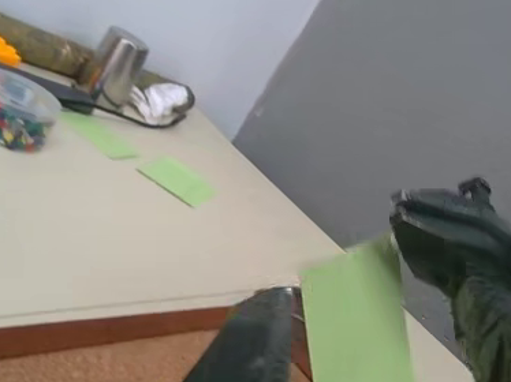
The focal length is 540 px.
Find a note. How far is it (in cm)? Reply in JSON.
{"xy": [168, 172], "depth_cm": 58.8}
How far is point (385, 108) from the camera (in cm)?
89.1
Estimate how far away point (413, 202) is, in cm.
19.2
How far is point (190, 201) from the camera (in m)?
0.56
